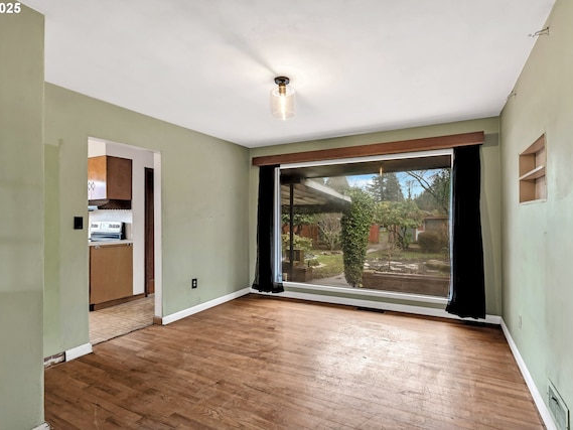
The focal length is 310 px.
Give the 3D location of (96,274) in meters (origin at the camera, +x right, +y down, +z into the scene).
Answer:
(-2.59, 0.81, 4.32)

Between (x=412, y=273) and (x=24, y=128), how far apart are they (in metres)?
4.07

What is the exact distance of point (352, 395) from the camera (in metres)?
2.16

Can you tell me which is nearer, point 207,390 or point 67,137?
point 207,390

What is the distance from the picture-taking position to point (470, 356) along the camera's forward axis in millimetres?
2693

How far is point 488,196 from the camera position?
11.4ft

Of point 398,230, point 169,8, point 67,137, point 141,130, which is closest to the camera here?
point 169,8

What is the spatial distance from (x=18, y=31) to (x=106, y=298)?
3581 millimetres

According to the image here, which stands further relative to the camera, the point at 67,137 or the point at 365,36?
the point at 67,137

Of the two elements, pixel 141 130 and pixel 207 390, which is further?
pixel 141 130

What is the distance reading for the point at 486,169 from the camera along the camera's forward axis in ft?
11.5

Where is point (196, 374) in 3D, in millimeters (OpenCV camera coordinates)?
(-714, 1273, 2500)

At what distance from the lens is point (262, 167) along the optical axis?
494 cm

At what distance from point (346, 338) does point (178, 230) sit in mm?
2354

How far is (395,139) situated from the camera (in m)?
3.98

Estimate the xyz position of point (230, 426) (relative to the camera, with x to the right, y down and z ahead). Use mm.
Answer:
(-337, 1273, 1874)

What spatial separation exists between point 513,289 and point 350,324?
1.66 m

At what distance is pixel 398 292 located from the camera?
406 cm

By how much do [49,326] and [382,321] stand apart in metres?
3.28

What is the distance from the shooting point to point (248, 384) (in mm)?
2338

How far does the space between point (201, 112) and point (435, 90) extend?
7.71 ft

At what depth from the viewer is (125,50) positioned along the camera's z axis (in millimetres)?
2156

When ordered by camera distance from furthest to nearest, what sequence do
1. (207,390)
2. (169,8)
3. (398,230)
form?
(398,230)
(207,390)
(169,8)
